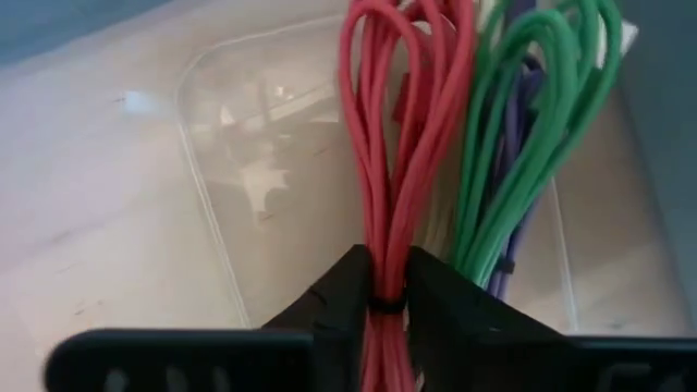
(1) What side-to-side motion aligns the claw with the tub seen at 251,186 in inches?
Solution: 1.6 to the left
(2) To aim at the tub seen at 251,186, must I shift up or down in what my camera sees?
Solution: up
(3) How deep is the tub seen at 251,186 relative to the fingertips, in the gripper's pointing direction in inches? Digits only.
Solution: 0.4
